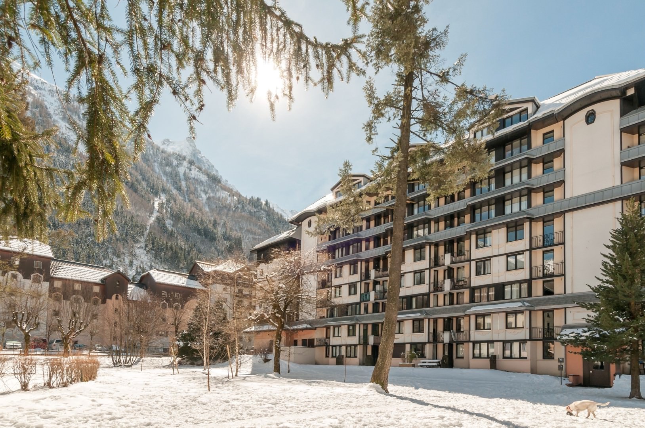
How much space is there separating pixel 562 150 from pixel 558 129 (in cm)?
228

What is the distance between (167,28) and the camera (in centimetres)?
590

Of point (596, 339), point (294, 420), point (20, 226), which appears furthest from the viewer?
point (596, 339)

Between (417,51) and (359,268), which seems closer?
(417,51)

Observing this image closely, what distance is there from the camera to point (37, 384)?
19.8 metres

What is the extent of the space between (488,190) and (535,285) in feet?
33.0

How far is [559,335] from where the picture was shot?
3544 cm

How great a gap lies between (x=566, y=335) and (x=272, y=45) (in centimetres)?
3289

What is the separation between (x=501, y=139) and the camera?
157 feet

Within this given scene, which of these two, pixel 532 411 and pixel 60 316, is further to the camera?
pixel 60 316

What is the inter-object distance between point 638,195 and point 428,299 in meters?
23.4

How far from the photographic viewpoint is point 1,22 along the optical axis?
5.04 metres

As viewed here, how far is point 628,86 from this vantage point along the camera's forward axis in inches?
1502

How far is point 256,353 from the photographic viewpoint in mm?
53781

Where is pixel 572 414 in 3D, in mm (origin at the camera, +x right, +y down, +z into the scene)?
(7687, 6176, 16000)

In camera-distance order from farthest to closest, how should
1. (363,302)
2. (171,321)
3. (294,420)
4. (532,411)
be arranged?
1. (171,321)
2. (363,302)
3. (532,411)
4. (294,420)

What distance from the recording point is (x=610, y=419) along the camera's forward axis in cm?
1588

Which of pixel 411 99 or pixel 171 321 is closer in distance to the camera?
pixel 411 99

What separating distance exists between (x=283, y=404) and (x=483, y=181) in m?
35.6

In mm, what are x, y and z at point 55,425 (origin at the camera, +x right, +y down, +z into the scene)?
(-6015, 4758, 11703)

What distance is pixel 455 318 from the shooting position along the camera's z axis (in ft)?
168

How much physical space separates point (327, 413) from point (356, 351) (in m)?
48.3

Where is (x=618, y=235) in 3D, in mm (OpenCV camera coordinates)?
(16861, 1208, 29641)
